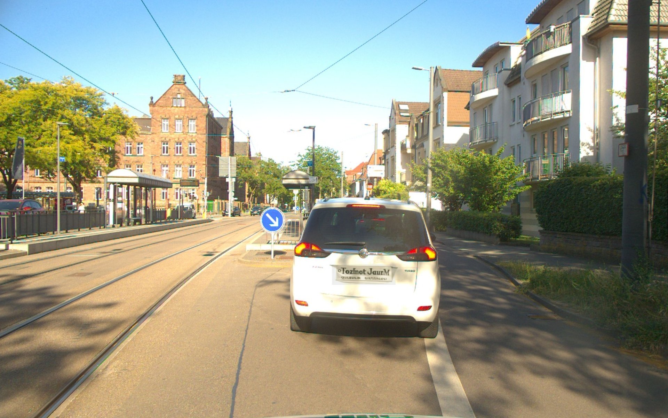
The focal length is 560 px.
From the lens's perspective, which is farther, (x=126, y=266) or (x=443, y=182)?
(x=443, y=182)

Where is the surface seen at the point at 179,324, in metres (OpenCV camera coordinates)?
(-2.09, 1.49, 7.36)

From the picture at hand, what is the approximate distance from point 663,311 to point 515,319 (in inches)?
78.5

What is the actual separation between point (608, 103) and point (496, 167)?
619 cm

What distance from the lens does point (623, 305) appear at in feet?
26.0

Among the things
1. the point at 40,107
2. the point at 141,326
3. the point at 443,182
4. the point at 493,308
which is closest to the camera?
the point at 141,326

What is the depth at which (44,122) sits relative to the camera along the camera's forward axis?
2069 inches

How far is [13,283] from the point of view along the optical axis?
36.9 feet

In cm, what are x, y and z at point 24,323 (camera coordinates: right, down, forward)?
(-418, 150, 747)

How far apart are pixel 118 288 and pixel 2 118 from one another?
4904cm

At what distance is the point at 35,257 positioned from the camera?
16792 millimetres

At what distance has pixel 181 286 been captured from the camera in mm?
10754

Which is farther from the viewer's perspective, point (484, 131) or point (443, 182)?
point (484, 131)

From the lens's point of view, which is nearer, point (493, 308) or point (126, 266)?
point (493, 308)

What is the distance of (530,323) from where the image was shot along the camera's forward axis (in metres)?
7.88

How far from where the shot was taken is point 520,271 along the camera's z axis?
13190 millimetres

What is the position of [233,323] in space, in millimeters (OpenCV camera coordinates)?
(-1400, 1482, 7412)

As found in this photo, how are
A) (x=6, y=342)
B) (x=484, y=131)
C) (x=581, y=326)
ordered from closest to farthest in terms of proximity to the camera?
1. (x=6, y=342)
2. (x=581, y=326)
3. (x=484, y=131)

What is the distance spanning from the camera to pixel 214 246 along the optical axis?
69.8ft

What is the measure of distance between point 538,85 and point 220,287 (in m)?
23.8

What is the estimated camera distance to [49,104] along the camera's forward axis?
51.7 m

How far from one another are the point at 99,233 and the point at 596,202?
1993cm

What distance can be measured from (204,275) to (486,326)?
701 cm
